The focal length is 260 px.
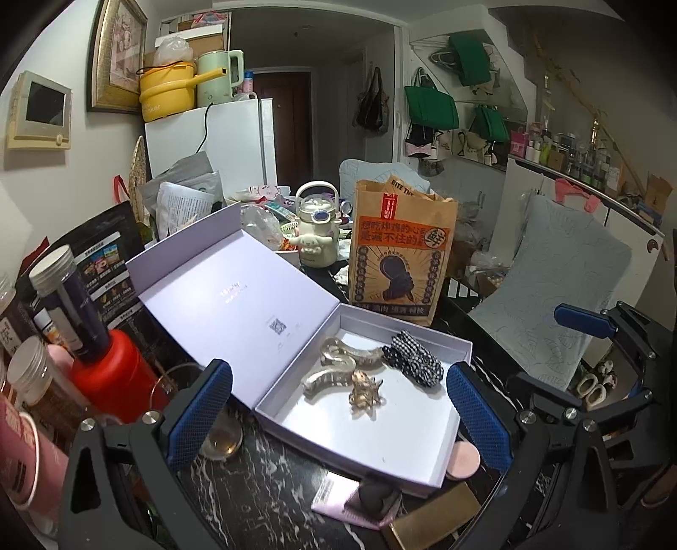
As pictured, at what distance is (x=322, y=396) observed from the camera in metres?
0.337

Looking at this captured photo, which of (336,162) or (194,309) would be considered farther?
(336,162)

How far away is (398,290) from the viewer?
0.412 metres

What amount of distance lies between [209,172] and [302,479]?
0.603 metres

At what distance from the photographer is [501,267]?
4.946ft

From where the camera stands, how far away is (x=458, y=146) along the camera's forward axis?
194.1cm

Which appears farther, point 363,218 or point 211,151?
point 211,151

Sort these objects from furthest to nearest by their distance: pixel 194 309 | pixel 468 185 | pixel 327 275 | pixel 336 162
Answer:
pixel 336 162 → pixel 468 185 → pixel 327 275 → pixel 194 309

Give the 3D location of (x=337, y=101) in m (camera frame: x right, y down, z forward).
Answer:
(-0.007, -2.204, 2.538)

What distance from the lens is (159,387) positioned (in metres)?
0.225

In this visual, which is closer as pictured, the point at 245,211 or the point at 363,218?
the point at 363,218

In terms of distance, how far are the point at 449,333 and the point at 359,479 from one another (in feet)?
0.986

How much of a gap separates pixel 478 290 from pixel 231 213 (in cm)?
158.0

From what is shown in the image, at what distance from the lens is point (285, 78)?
275.1 centimetres

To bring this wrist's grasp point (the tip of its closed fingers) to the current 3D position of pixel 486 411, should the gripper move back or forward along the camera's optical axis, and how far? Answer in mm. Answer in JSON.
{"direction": "back", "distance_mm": 60}

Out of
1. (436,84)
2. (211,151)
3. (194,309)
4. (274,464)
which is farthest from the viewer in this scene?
(436,84)

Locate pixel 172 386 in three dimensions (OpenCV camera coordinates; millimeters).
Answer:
(-190, 114, 238)

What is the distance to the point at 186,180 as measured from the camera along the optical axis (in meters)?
0.481

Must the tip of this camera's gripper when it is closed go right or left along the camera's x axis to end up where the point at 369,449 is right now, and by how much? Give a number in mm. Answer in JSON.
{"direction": "right", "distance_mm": 39}

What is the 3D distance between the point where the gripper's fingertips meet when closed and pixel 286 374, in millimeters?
206

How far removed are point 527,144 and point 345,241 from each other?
1.500m

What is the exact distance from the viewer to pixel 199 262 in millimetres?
356

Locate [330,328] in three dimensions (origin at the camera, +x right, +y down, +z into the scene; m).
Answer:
(-0.011, 0.067, 0.406)

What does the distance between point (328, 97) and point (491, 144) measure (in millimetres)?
2051

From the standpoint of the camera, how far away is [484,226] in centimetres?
193.6

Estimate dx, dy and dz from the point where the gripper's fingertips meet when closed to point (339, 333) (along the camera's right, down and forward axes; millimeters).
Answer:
(3, 45, 305)

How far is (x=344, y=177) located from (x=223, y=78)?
649 millimetres
